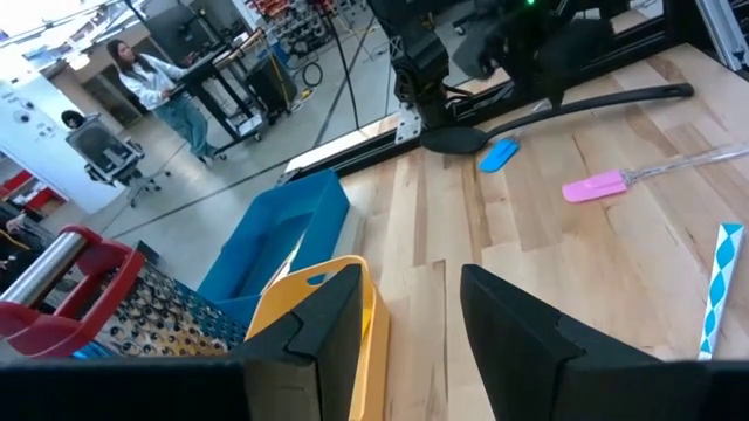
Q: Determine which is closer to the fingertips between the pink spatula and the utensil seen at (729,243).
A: the utensil
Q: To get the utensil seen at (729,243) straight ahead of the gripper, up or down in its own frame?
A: down
